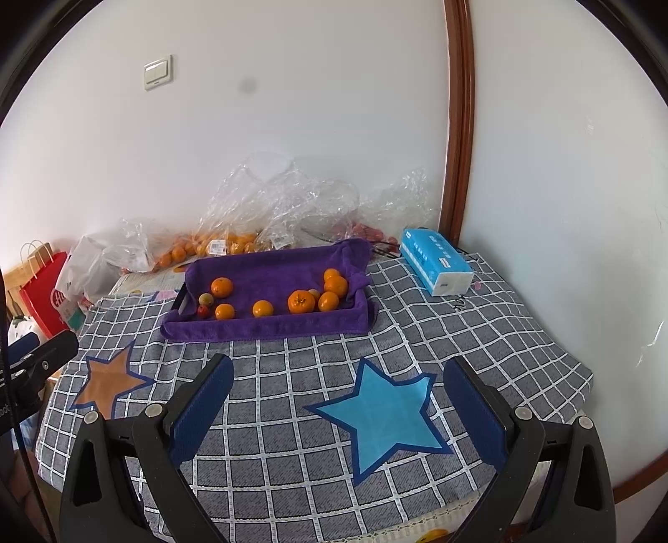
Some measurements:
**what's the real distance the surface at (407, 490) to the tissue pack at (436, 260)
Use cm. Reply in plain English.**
About 35.9 centimetres apart.

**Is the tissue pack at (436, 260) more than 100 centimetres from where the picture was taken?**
No

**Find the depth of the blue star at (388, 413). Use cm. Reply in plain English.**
Close to 27.0 centimetres.

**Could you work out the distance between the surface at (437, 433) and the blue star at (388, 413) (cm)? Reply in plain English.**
They're about 6.5 centimetres apart.

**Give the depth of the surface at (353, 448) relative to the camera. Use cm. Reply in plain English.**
About 23.6 centimetres from the camera.

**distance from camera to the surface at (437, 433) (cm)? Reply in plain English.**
Looks like 24.2 centimetres.

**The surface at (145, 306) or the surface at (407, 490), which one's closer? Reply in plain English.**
The surface at (407, 490), I think.

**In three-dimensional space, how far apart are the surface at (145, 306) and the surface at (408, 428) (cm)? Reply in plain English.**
Looks like 52.1 centimetres.

